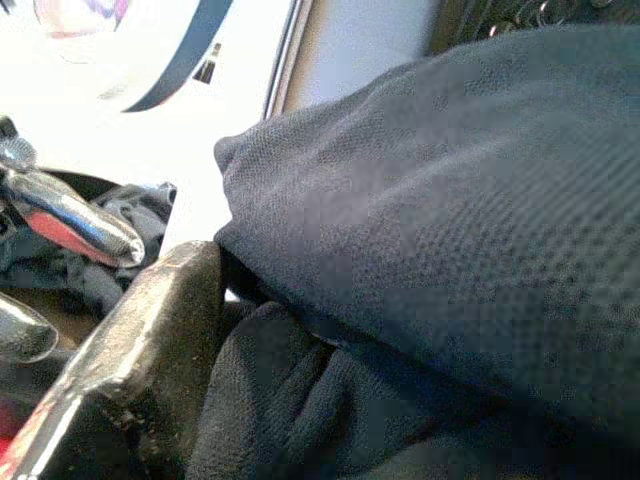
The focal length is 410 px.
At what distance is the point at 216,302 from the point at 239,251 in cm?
1.4

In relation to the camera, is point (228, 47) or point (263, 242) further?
point (228, 47)

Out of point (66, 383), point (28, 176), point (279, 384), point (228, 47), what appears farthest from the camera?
point (228, 47)

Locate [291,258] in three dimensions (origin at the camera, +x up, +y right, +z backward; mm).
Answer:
(-4, -5, -80)

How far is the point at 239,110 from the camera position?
0.799ft

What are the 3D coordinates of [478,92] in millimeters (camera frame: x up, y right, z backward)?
(29, 32, -80)

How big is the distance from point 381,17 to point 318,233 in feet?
0.58

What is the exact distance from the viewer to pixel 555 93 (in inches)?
2.76

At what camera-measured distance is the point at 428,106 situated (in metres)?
0.09

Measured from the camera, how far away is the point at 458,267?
0.06m

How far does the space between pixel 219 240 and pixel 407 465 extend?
0.205 ft

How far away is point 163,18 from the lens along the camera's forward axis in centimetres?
24.0

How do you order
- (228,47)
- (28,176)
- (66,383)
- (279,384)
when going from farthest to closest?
1. (228,47)
2. (28,176)
3. (279,384)
4. (66,383)

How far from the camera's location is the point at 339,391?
7.9 centimetres

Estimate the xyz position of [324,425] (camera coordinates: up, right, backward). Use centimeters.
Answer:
(-3.5, 0.1, -7.7)

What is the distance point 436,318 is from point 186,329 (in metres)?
0.04

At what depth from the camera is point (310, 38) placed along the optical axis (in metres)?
0.20

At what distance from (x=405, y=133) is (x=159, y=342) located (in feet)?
0.20

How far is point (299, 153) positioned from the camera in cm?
9.9

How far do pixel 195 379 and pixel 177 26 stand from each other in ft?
0.76

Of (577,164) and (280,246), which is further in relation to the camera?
(280,246)

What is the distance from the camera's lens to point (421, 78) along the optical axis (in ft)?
0.29
